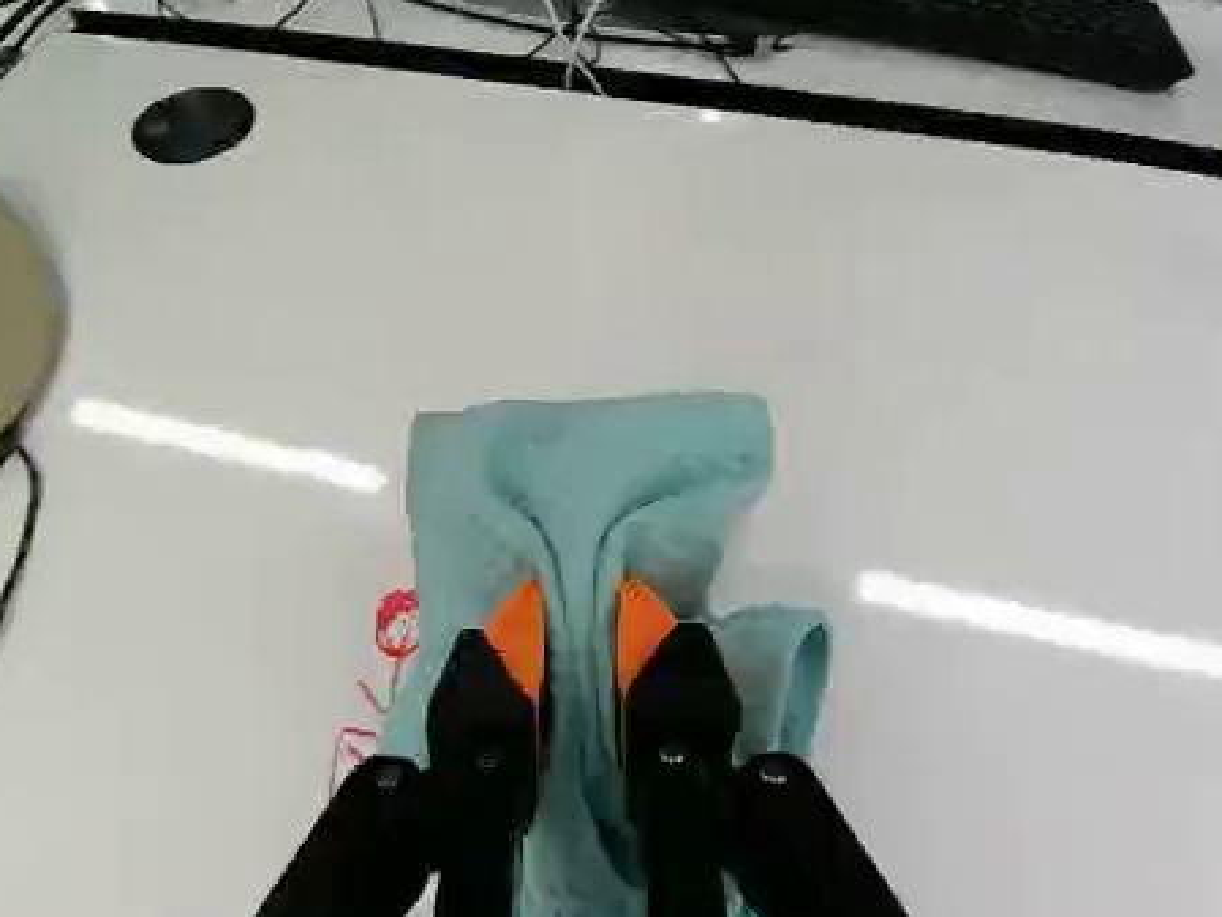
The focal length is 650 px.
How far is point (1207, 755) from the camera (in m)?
0.276
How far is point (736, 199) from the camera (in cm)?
44.0
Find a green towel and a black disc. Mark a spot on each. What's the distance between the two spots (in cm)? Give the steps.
Green towel: at (570, 496), depth ~ 17.0 cm
Black disc: at (197, 123), depth ~ 47.7 cm
Difference in the image plane ~ 39.0 cm
Depth difference = 47.7 - 17.0 = 30.7 cm
Total distance = sqrt(difference in the image plane**2 + depth difference**2) = sqrt(39.0**2 + 30.7**2) = 49.6 cm
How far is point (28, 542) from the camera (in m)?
0.329
